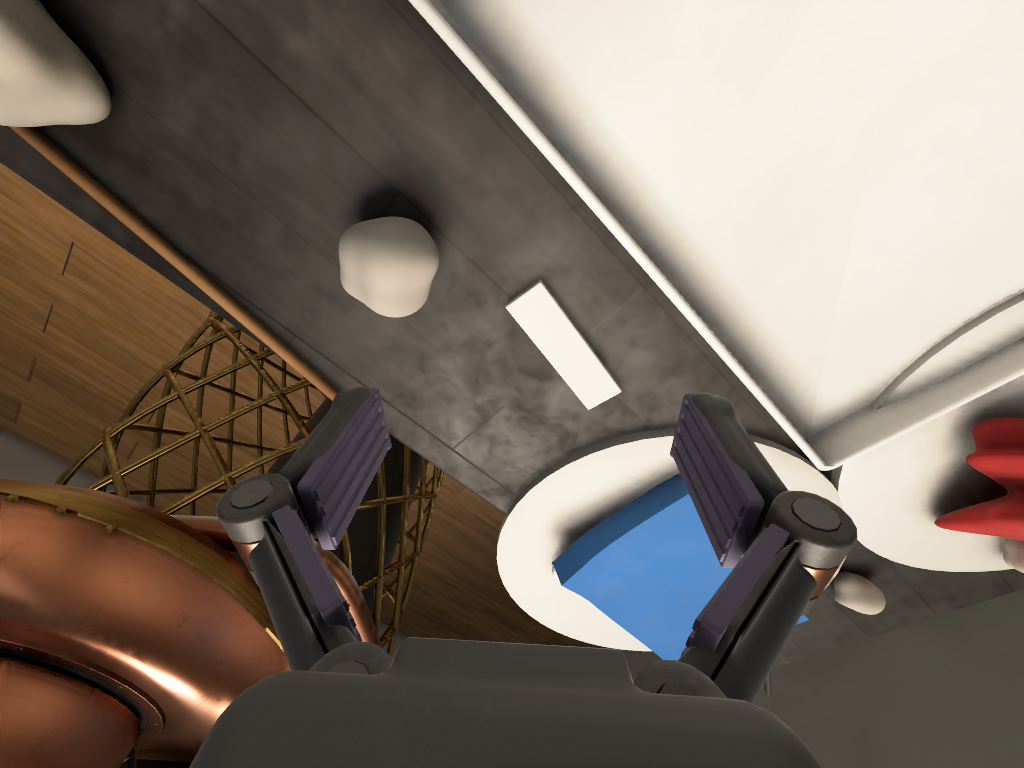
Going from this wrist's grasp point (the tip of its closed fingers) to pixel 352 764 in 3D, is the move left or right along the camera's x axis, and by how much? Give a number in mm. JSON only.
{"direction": "left", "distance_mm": 22}

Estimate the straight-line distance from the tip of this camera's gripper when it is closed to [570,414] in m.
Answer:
0.302

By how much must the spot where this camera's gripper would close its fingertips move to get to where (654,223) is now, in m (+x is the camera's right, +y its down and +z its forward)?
(0.108, -0.140, 0.188)

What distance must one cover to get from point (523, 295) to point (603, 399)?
13.5 centimetres

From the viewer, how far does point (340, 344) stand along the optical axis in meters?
0.404

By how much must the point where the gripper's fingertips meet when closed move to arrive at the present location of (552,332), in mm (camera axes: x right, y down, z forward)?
(32, -59, 239)

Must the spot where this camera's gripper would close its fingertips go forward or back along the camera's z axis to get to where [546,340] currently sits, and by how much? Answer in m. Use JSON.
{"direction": "forward", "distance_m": 0.244}

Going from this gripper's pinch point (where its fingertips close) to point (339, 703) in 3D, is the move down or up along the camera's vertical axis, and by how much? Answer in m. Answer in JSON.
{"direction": "down", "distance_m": 0.025}

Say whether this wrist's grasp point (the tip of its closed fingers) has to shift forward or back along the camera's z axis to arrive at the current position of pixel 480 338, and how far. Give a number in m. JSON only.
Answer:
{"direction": "forward", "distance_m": 0.256}

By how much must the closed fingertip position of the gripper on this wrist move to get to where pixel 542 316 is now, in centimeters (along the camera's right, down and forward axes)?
(2.2, -7.3, 23.2)

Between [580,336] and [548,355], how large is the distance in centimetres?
3.5

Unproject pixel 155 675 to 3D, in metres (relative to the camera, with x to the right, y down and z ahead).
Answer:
(-0.255, 0.208, 0.290)

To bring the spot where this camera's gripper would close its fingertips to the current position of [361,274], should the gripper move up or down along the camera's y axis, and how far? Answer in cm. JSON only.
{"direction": "up", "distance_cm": 9.2}

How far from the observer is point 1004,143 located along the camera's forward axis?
28.3 cm

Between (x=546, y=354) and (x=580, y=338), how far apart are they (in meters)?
0.035

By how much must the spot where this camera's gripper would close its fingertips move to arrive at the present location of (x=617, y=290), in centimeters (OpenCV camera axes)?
(8.8, -9.5, 22.3)

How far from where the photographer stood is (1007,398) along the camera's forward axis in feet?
1.218

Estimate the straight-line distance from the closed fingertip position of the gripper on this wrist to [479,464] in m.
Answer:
0.354

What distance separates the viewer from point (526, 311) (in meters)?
0.366

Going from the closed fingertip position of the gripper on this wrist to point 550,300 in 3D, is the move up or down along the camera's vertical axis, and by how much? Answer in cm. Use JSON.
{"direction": "up", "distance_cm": 8.6}
